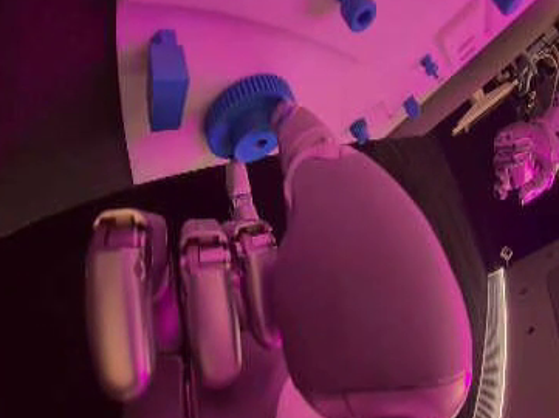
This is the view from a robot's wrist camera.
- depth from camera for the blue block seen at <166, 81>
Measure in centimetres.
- around 5.6 cm
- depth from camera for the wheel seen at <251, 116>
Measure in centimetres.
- around 11.3 cm
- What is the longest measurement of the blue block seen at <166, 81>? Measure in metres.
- around 0.031 m
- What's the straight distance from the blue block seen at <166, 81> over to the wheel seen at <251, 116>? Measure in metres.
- around 0.060 m
